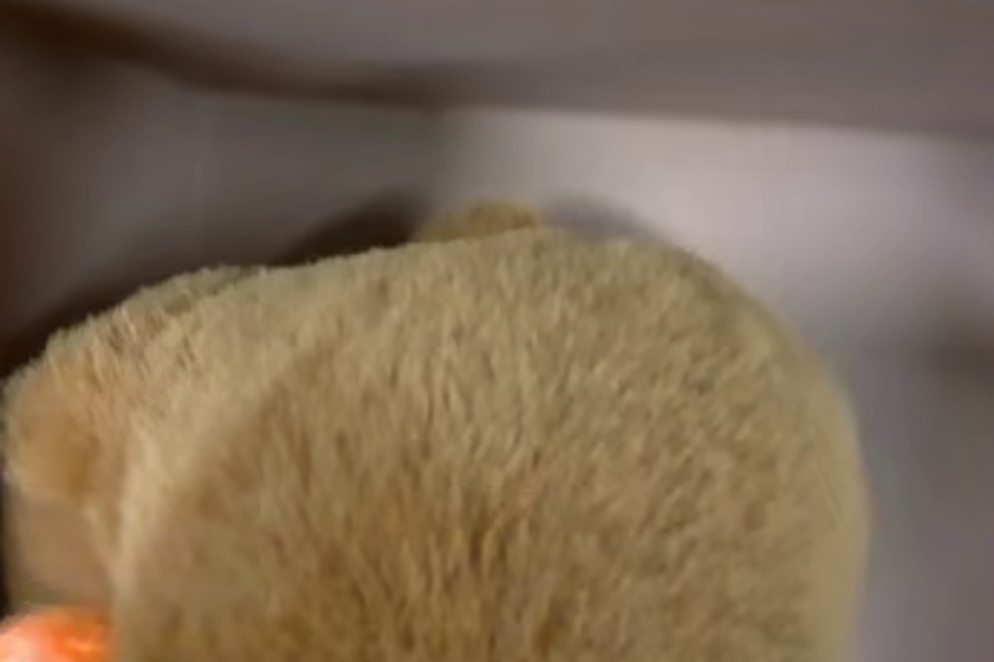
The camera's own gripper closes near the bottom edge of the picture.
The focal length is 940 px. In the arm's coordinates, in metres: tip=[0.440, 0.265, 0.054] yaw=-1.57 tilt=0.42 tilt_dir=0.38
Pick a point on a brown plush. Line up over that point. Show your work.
Brown plush: at (434, 481)
Going straight down, the gripper lands at: (434, 653)
Offset right in the image ≈ 0.004 m
Offset up in the image ≈ 0.022 m
Image right, in the arm's axes = (cos(yaw), sin(yaw)) = (cos(-1.57), sin(-1.57)) = (0.001, -1.000)
Image up, in the arm's axes = (-sin(yaw), cos(yaw)) = (1.000, 0.001)
Move = offset right × image right + offset up × image up = 0.004 × (0.001, -1.000) + 0.022 × (1.000, 0.001) = (0.022, -0.004) m
Target = tip + move = (0.440, 0.265) + (0.022, -0.004) = (0.462, 0.261) m
Length of the move = √(0.022² + (-0.004)²) = 0.022 m
Lined up already (within 0.02 m)? 0.022 ≥ 0.02, so no
